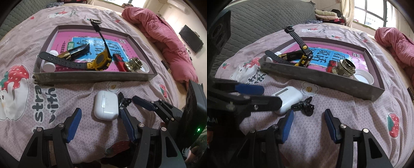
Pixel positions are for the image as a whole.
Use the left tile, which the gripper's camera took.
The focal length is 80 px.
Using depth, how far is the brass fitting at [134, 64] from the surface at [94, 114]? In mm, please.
~139 mm

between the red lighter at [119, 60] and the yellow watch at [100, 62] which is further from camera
the red lighter

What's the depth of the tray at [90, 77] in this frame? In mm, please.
~141 mm

